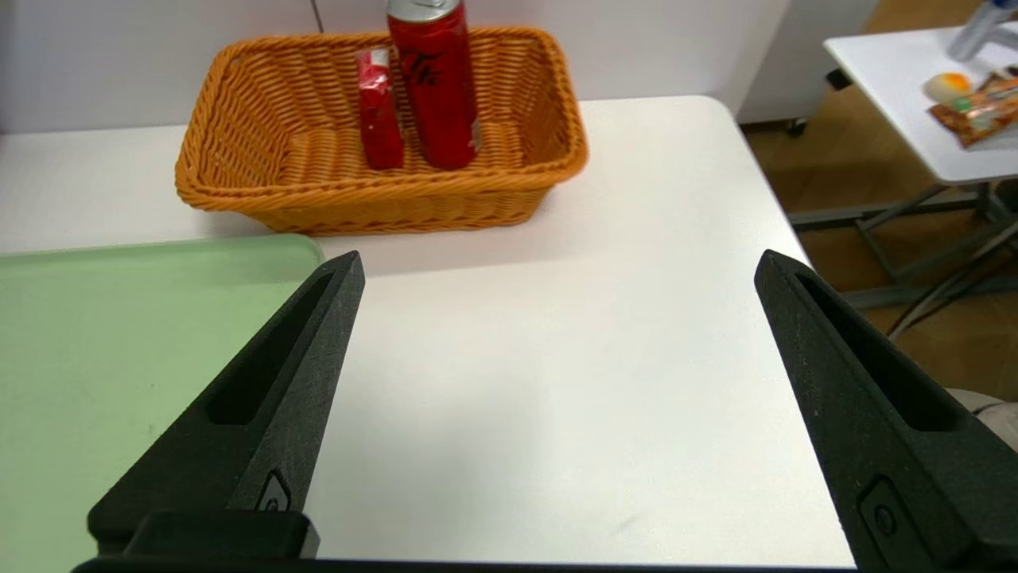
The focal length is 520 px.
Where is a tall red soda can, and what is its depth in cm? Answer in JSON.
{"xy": [433, 80], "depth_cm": 40.7}
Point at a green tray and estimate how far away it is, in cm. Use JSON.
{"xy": [96, 318], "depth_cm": 39.6}
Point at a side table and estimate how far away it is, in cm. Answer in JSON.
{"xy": [899, 103], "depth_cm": 102.4}
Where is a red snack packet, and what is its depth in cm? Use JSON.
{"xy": [378, 107], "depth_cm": 42.0}
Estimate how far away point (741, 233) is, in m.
0.470
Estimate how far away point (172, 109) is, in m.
0.516
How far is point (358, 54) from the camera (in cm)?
43.5
